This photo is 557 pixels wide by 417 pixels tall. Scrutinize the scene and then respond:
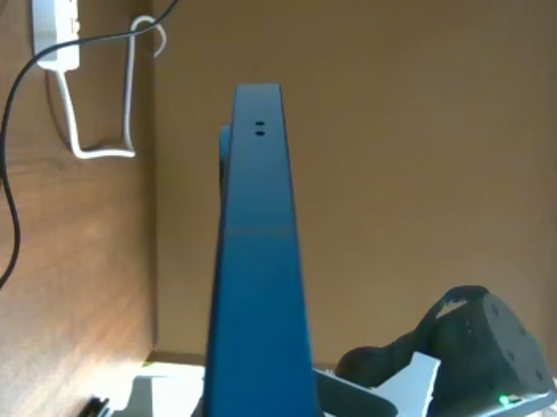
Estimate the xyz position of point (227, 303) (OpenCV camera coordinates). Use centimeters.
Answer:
(-0.9, 1.7, 8.9)

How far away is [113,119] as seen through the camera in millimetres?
737

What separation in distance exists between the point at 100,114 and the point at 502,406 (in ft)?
1.965

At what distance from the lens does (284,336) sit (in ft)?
0.276

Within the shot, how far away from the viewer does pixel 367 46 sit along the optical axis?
2.988ft

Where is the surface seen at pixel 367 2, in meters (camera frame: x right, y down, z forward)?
(0.153, -0.356, 0.904)

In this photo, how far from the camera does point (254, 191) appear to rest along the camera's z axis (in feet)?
0.371

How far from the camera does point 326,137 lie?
0.930 metres

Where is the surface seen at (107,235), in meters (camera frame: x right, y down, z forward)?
(-0.243, 0.039, 0.723)

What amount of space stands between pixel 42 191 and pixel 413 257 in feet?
2.155

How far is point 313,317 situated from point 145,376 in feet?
1.077

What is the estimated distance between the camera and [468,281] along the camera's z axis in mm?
952

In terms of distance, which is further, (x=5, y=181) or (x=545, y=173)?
(x=545, y=173)

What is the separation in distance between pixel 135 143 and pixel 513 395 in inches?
28.07

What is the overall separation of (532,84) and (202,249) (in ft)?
2.160

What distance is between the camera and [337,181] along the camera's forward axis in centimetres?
93.8

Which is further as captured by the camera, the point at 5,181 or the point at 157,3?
the point at 157,3

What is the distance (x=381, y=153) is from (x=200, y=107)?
1.106ft

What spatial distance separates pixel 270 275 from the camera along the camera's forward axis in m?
0.094

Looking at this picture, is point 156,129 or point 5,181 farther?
point 156,129

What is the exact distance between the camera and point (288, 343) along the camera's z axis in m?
0.083
